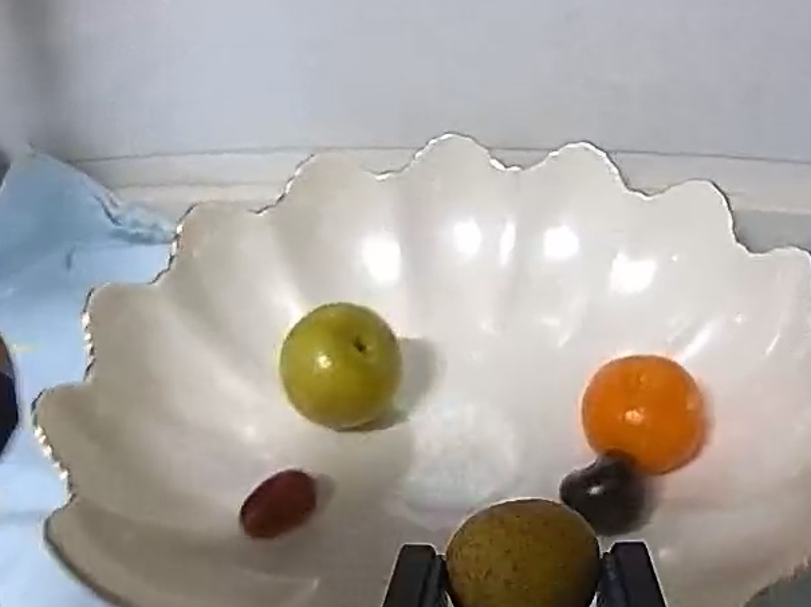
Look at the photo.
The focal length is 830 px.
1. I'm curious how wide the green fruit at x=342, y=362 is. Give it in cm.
about 4.6 centimetres
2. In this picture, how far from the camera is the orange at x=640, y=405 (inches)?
about 11.3 inches
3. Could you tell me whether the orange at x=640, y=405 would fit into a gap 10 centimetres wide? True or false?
true
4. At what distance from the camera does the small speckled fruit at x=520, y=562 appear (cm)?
about 11.3 centimetres
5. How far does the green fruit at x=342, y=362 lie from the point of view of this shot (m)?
about 0.300 metres
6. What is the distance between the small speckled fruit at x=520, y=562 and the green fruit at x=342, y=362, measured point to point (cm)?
about 20.0 centimetres
